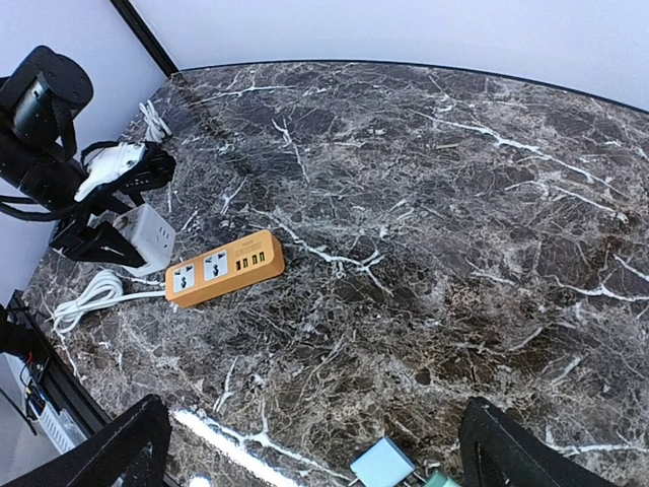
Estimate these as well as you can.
Question: Which fits the blank to make this false, farther from or closer to: 'the orange power strip at pixel (250, 259) is ___ the camera than the blue block at pixel (383, 466)'?
Answer: closer to

Question: Would pushing the orange power strip at pixel (250, 259) away from the blue block at pixel (383, 466) send it rightward in this image?
Answer: no

Question: To crop away whatever lies beyond the blue block at pixel (383, 466), on the side opposite the orange power strip at pixel (250, 259), which edge of the image would you trim, left or right?
Answer: right

Question: In a depth map from this camera where larger values mean farther, would the orange power strip at pixel (250, 259) have a smaller value than the blue block at pixel (383, 466)?
Answer: no

